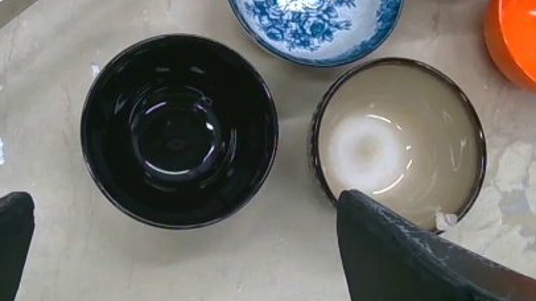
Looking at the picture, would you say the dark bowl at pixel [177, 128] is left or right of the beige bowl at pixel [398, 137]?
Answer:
left
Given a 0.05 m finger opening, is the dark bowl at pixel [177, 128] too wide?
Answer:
yes
